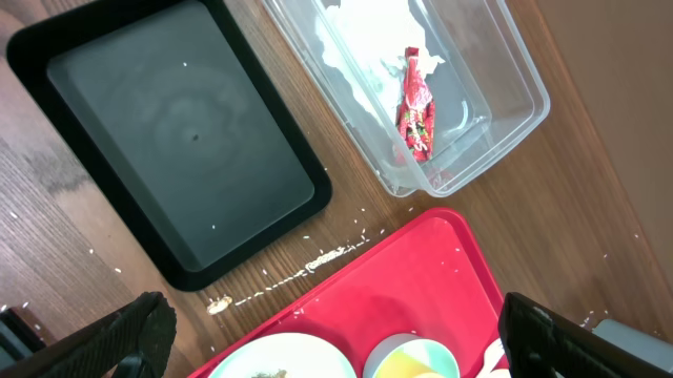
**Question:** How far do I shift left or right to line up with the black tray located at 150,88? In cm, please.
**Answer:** About 19.0 cm to the left.

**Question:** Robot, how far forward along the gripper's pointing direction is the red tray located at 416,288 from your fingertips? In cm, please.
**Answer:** About 26.8 cm along the axis.

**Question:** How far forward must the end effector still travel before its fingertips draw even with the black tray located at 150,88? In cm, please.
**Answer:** 28.6 cm or so.

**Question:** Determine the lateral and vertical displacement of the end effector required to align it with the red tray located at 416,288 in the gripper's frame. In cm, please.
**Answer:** It's 10.4 cm to the right and 23.5 cm down in the gripper's frame.

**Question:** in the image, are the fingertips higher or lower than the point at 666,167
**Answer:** In the image, the fingertips appear lower than the point at 666,167.

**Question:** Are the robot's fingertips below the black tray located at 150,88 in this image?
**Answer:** Yes.

